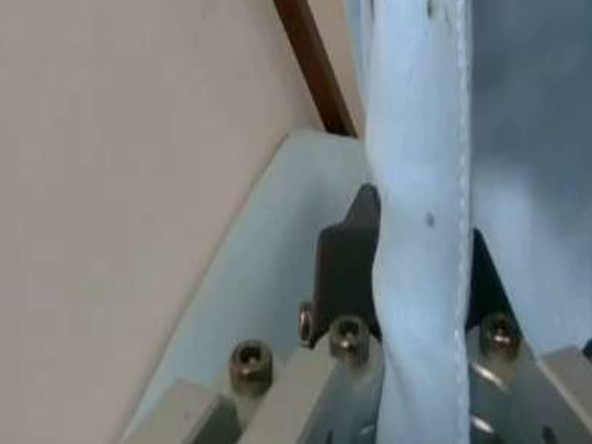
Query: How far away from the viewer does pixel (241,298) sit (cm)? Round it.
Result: 68
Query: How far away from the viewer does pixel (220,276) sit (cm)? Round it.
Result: 70
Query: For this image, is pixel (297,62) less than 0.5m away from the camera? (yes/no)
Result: No
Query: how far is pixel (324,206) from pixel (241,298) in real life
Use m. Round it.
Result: 0.18
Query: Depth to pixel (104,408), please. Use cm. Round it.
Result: 62
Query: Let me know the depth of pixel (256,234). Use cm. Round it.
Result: 73
